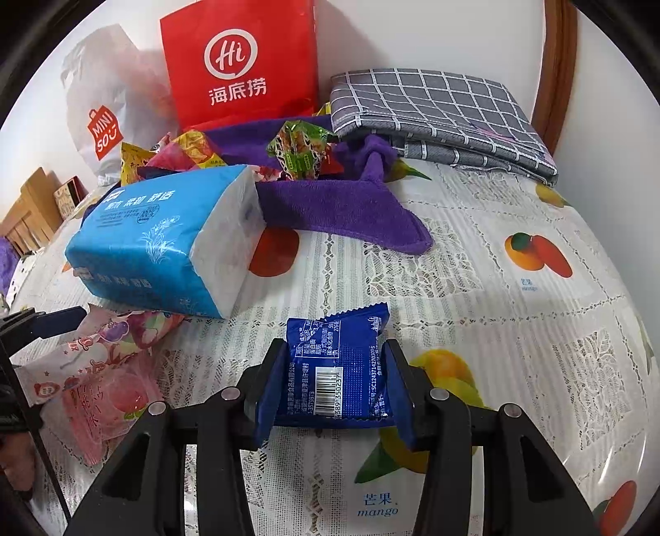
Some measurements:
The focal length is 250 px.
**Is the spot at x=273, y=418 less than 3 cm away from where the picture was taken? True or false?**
false

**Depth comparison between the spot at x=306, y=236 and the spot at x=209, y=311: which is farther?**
the spot at x=306, y=236

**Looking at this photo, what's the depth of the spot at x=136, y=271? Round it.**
roughly 11 cm

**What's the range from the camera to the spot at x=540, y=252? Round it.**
roughly 17 cm

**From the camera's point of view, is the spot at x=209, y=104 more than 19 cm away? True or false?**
true

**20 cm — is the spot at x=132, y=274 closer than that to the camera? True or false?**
true

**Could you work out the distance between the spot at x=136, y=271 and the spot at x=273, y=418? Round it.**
roughly 11 cm

